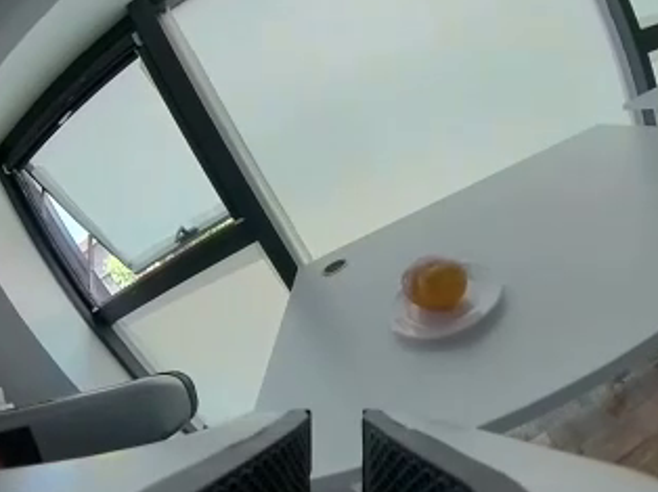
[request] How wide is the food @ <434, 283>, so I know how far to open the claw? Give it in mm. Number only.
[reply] 74
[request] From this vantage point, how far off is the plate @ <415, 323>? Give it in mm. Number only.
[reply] 380
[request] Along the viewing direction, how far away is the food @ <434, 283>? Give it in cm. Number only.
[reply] 34.7
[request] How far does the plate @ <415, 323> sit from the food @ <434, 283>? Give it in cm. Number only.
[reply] 6.3
